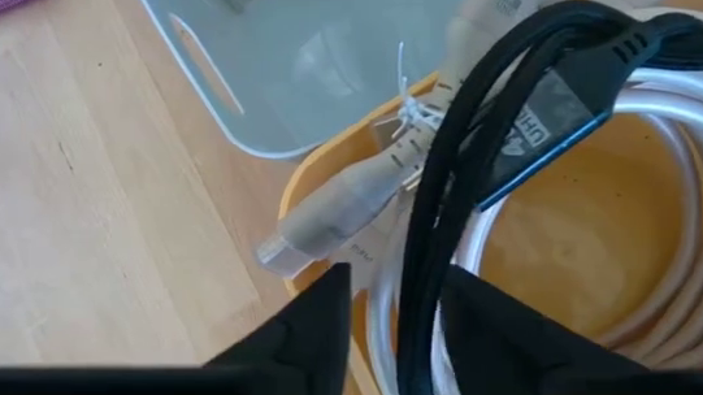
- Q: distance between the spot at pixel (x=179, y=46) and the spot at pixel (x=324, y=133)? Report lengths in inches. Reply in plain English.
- It's about 3.3 inches.
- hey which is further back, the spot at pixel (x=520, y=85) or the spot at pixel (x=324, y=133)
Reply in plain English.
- The spot at pixel (x=324, y=133) lies farther out.
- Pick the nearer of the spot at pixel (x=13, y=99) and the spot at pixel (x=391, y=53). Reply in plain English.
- The closer one is the spot at pixel (x=391, y=53).
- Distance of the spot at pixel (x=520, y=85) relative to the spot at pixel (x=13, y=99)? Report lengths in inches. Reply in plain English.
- Just about 12.9 inches.
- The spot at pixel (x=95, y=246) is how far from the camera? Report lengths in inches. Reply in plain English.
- Estimated at 9.9 inches.
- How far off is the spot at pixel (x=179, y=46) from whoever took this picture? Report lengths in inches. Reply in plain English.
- It's 6.7 inches away.
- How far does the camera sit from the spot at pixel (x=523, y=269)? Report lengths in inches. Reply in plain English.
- It's about 7.6 inches away.
